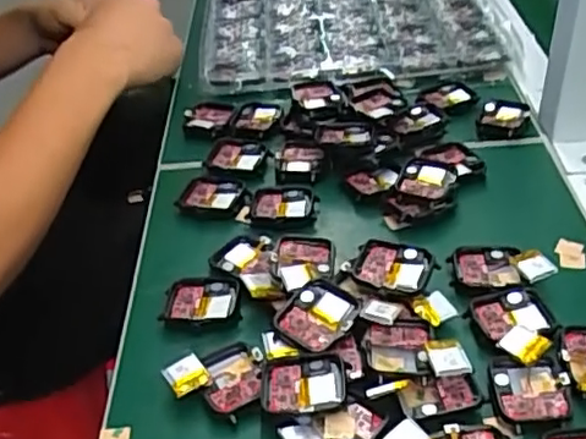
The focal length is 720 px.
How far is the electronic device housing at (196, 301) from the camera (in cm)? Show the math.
Opposite edges: (165, 301), (239, 301)
True span: about 4.5 cm
Span in the image = 239 - 165 = 74 px
Depth = focal length * true span / span in the image = 720 * 4.5 / 74 = 43.8 cm
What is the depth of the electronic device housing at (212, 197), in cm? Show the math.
Opposite edges: (180, 194), (245, 202)
True span: about 4.7 cm
Span in the image = sqrt((245 - 180)^2 + (202 - 194)^2) = 65 px
Depth = focal length * true span / span in the image = 720 * 4.7 / 65 = 52.1 cm
